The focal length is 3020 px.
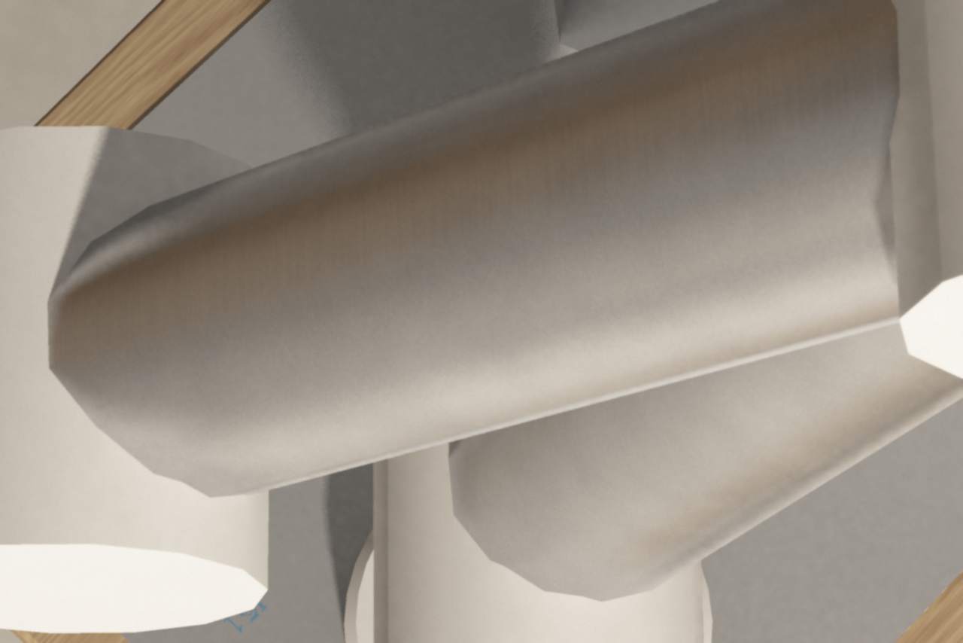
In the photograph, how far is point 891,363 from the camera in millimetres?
612

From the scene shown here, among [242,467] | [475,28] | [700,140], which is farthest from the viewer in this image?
[475,28]

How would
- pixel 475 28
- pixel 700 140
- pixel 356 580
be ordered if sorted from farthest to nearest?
pixel 475 28, pixel 356 580, pixel 700 140

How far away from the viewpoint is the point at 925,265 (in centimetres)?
52.2

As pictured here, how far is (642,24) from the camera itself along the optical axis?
3.428 feet

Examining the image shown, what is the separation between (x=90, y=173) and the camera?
0.695 meters

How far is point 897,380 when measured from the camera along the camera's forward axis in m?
0.621

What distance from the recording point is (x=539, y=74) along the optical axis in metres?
0.615

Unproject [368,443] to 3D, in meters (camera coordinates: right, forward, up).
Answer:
(-0.024, 0.652, -0.026)

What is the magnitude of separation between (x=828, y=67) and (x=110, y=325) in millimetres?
193

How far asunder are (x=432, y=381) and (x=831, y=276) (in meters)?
0.099

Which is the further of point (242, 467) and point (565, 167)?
point (242, 467)

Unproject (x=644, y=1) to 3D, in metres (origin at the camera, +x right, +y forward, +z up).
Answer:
(0.055, 1.027, 0.109)

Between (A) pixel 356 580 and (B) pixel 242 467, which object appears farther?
(A) pixel 356 580

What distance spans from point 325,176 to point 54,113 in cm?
45.9

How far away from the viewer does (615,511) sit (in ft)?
2.424

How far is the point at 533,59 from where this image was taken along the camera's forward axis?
1.086 meters

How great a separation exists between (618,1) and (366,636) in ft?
0.767

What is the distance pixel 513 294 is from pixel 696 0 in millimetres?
427

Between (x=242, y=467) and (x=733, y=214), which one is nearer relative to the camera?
(x=733, y=214)

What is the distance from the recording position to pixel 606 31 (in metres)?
1.062

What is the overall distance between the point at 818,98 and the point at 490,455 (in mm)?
254

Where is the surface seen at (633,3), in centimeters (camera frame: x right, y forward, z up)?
(5.2, 103.2, 10.8)
